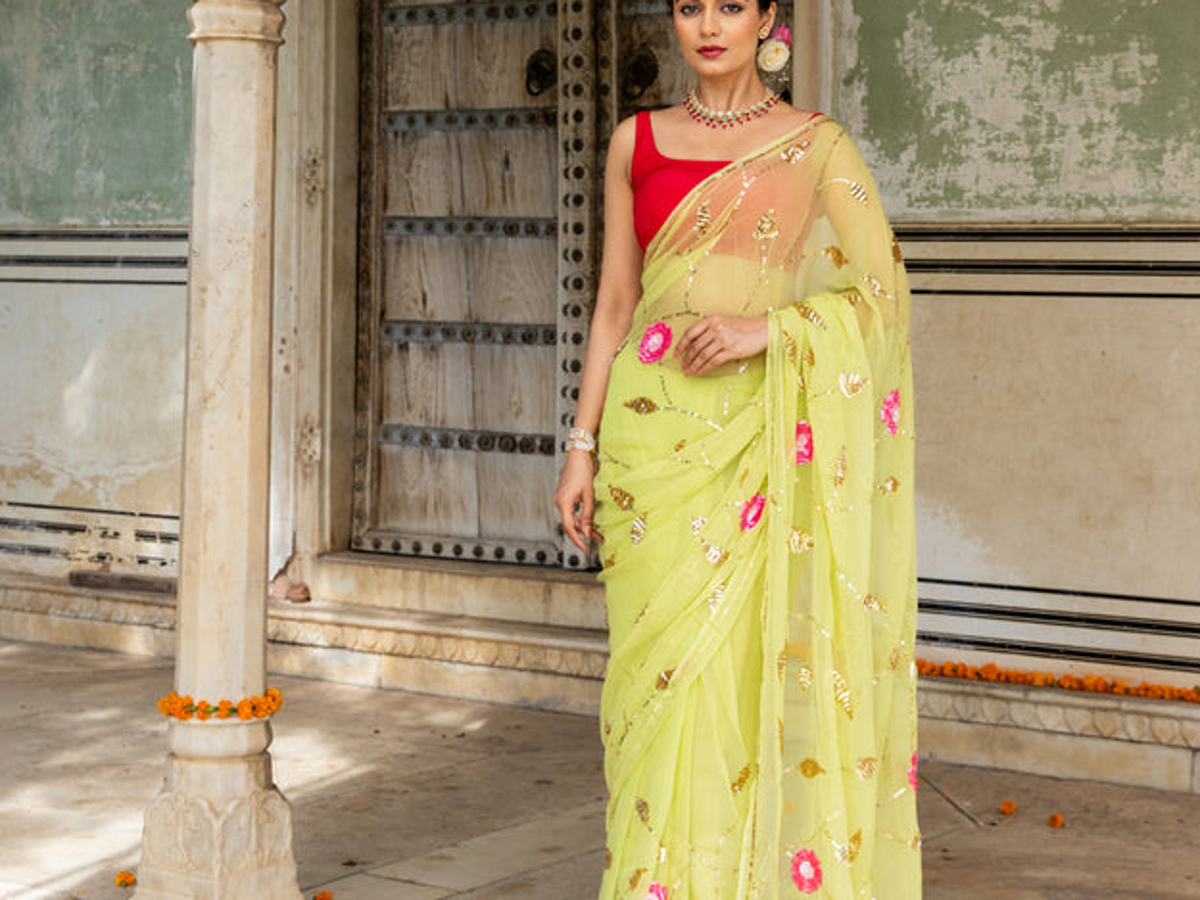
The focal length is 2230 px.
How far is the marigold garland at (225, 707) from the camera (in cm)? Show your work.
Opposite edges: (158, 709), (282, 703)
Actual size ≈ 22.9 cm
Apparent size = sqrt((282 - 158)^2 + (709 - 703)^2) = 124 px
Depth = focal length * actual size / apparent size = 2230 * 22.9 / 124 = 411.8 cm
